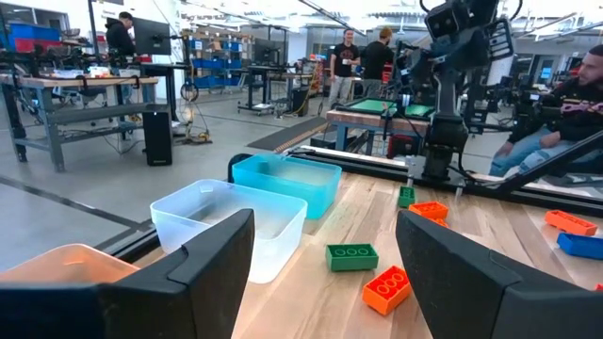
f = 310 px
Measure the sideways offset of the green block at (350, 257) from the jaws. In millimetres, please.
50 millimetres right
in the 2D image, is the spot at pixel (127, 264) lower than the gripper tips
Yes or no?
yes
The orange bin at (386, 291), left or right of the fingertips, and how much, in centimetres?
8.1 centimetres right
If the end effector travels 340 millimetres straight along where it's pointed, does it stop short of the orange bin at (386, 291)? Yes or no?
no
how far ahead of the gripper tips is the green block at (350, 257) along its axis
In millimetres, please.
236 millimetres
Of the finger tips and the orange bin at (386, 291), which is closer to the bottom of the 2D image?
the orange bin at (386, 291)
